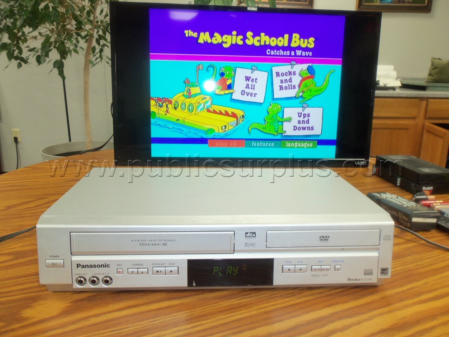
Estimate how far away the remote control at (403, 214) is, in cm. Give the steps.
Opposite edges: (367, 196), (436, 223)
True size across the view: about 14.8 cm
Size in the image = sqrt((436 - 367)^2 + (223 - 196)^2) = 74 px
Focal length: about 380 px
Distance from the camera = focal length * true size / size in the image = 380 * 14.8 / 74 = 76.0 cm
